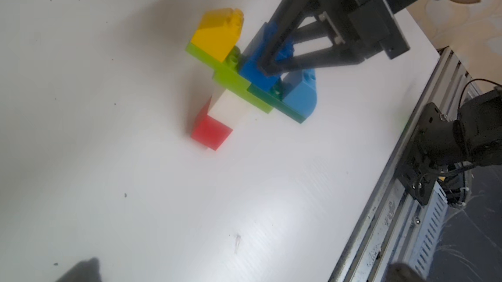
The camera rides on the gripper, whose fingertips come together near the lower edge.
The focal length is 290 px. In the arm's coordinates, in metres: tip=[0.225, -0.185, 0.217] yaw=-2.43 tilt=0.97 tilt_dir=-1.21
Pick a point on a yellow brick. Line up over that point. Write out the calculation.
Yellow brick: pixel (216, 37)
Spot straight below the gripper: (140, 258)
Error right in the picture ≈ 0.021 m
Error up in the picture ≈ 0.156 m
Picture right, in the arm's axes = (cos(yaw), sin(yaw)) = (cos(-2.43), sin(-2.43)) = (-0.757, -0.653)
Picture up, in the arm's axes = (-sin(yaw), cos(yaw)) = (0.653, -0.757)
Move = error right × picture right + error up × picture up = 0.021 × (-0.757, -0.653) + 0.156 × (0.653, -0.757) = (0.086, -0.132) m
Goal = tip + move = (0.225, -0.185) + (0.086, -0.132) = (0.311, -0.317) m
Distance to move = √(0.086² + (-0.132)²) = 0.158 m
Lined up before the move (within 0.02 m)? 0.158 ≥ 0.02, so no
